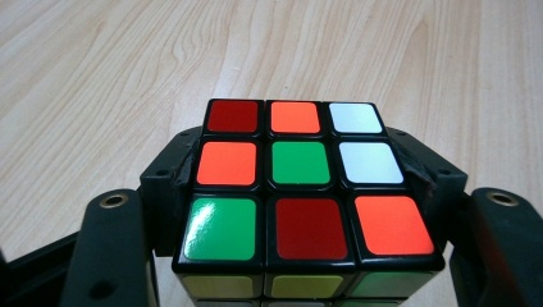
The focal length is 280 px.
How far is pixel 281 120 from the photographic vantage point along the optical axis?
9.2cm

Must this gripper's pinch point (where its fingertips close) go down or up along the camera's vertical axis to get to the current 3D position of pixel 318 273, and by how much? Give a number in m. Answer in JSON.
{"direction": "down", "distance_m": 0.020}

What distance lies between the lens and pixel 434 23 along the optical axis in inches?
8.02

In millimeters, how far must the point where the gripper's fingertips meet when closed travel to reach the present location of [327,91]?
81

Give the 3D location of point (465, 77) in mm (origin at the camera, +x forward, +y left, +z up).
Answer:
(177, -126, 49)

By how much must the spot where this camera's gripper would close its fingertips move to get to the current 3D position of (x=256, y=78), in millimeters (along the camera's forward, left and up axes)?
(69, 19, 55)

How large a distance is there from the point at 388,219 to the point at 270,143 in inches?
1.53

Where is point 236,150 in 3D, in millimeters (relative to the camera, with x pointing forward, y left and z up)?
(83, 10, 1)

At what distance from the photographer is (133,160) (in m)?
0.154

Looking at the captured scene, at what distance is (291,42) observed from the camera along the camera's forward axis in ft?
0.647

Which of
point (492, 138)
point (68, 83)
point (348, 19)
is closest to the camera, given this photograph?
point (492, 138)

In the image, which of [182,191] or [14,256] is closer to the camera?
[182,191]

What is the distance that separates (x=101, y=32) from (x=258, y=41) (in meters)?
0.120

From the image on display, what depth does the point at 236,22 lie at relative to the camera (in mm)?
210

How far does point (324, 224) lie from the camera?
68 millimetres

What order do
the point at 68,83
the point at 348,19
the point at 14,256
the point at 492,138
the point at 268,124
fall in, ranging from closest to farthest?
1. the point at 268,124
2. the point at 14,256
3. the point at 492,138
4. the point at 68,83
5. the point at 348,19

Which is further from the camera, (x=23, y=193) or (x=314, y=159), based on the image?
(x=23, y=193)

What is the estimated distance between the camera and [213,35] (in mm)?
203

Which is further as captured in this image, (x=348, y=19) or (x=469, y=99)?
(x=348, y=19)

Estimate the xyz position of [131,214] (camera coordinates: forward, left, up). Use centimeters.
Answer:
(6.5, 3.3, -1.4)

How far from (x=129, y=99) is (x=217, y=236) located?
0.476 ft

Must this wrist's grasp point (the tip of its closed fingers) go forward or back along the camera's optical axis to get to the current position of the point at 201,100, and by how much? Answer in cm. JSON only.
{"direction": "forward", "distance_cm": 6.1}

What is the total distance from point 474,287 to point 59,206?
174 millimetres

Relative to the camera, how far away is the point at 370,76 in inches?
7.07

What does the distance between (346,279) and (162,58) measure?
0.186m

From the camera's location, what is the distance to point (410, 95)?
0.562 ft

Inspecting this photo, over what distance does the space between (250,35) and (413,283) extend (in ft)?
0.612
